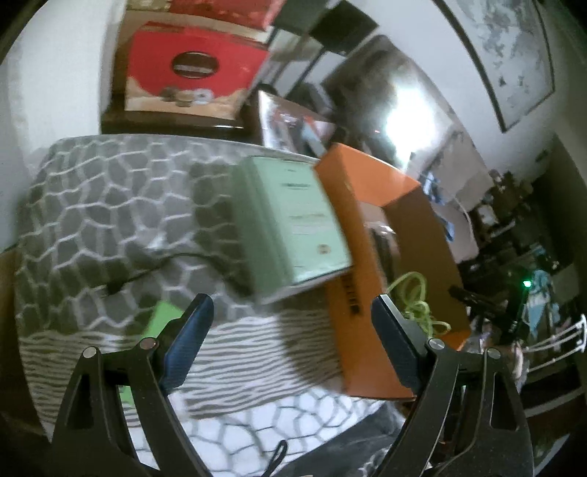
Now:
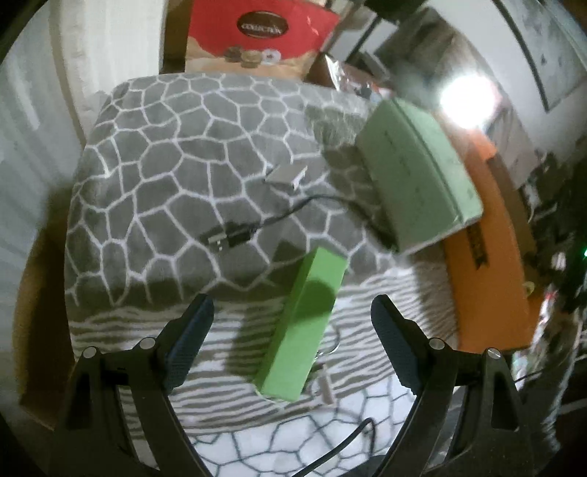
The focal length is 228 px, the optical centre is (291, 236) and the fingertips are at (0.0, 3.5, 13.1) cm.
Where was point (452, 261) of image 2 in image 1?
[332, 308]
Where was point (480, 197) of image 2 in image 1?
[348, 249]
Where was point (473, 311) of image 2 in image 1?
[352, 357]
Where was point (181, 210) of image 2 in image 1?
[80, 264]
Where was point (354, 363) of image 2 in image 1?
[207, 393]
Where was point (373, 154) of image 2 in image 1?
[239, 211]
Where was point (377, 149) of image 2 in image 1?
[238, 207]
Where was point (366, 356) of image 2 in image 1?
[219, 389]
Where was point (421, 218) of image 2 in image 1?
[267, 272]
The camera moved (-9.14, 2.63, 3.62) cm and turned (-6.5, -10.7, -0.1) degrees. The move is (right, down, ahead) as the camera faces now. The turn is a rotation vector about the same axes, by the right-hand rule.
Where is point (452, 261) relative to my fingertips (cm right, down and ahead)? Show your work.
Match in image 1: (332, 308)
Lens distortion: too large to triangulate
Estimated depth ≈ 21.4 cm
Right of the camera ≈ 18.6 cm
Down from the camera ≈ 2.8 cm
Offset = (right, down, depth) − fingertips = (18.6, 2.8, 21.4) − (0.0, 3.5, 13.1) = (18.6, -0.7, 8.3) cm
Between the fingers? no
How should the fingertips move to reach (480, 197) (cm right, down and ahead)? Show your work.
Match in image 1: (348, 249)
Lens distortion: too large to triangulate
Estimated depth ≈ 17.2 cm
Right of the camera ≈ 19.5 cm
Down from the camera ≈ -4.1 cm
Offset = (right, down, depth) − fingertips = (19.5, -4.1, 17.2) − (0.0, 3.5, 13.1) = (19.5, -7.6, 4.1) cm
Between the fingers? no
